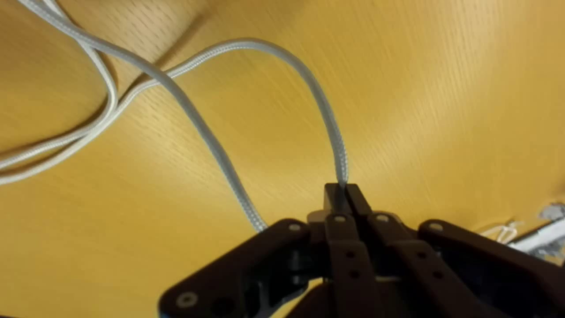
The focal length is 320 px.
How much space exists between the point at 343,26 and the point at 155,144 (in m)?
0.197

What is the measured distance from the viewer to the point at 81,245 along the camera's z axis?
1.210 ft

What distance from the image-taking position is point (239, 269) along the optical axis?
3.81 inches

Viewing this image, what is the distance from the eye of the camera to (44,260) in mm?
369

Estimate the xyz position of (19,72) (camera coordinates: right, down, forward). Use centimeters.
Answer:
(-18.4, -6.1, 22.5)

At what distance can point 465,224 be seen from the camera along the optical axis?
0.662m

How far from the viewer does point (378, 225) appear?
12.3 cm

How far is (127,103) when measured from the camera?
0.260 metres

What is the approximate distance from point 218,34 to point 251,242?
0.187 m

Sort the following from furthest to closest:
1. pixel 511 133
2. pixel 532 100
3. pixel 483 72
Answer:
pixel 511 133
pixel 532 100
pixel 483 72

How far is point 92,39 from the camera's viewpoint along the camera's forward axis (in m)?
0.215

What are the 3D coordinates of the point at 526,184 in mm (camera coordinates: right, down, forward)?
(453, 44, 606)

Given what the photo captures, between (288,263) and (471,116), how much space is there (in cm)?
38.4

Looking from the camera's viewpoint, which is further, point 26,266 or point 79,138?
point 26,266

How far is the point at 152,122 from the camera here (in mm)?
283

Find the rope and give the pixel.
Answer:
(329, 115)

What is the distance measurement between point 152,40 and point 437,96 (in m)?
0.298

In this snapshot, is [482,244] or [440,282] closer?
[440,282]
